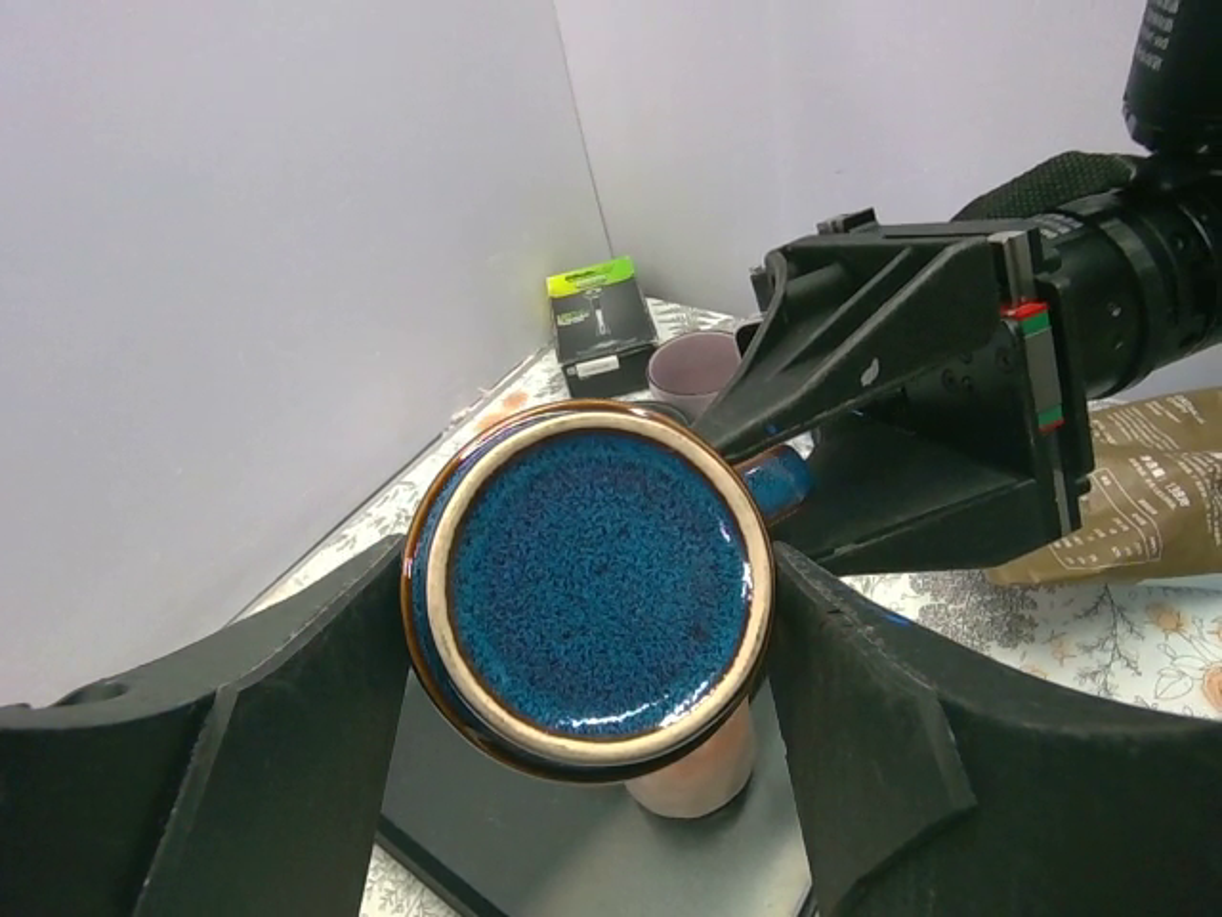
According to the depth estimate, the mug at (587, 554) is 111 mm from the camera.
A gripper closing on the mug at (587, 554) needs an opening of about 56 mm.
